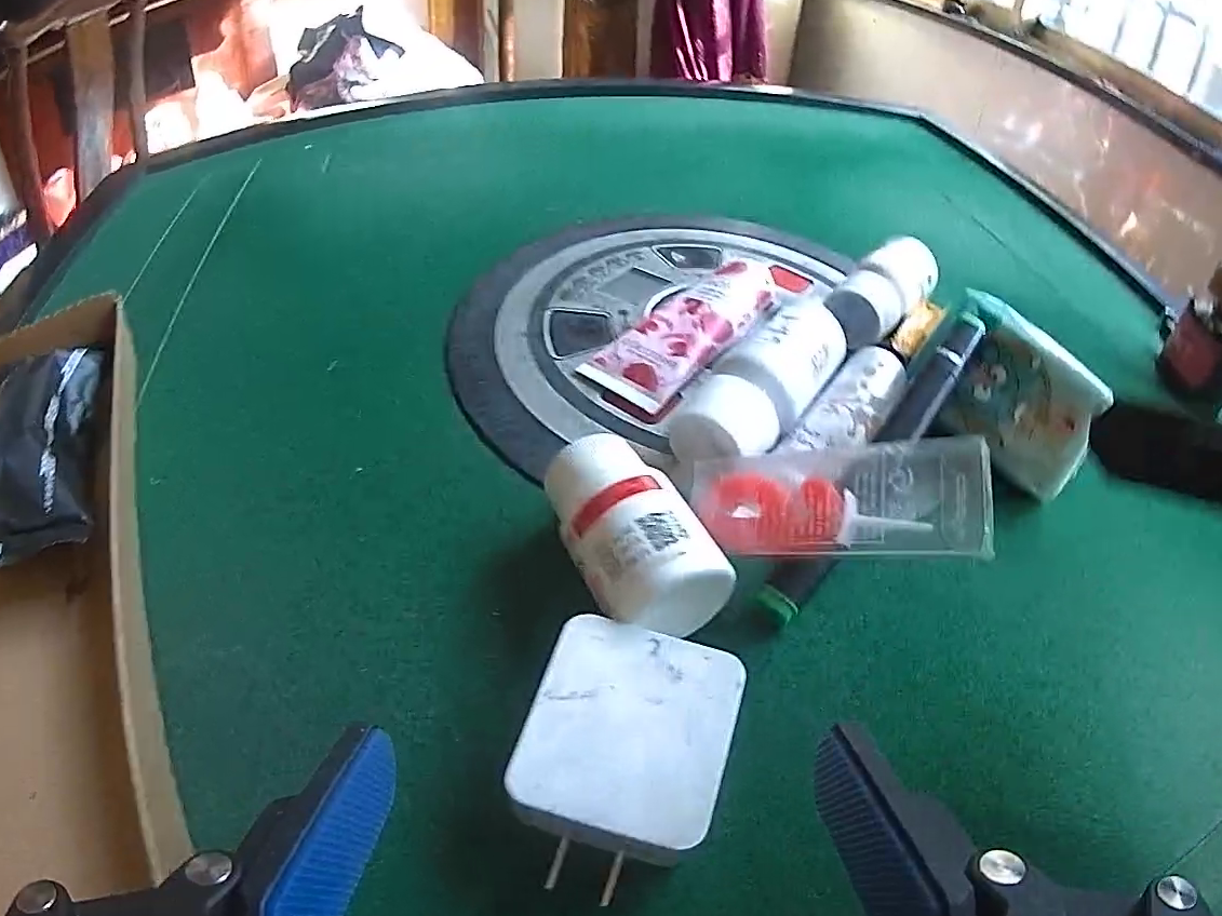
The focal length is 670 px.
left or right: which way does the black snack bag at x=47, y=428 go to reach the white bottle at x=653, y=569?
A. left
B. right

B

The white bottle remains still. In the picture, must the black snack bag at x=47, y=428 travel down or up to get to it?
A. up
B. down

B

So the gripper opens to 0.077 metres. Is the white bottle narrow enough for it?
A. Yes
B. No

A

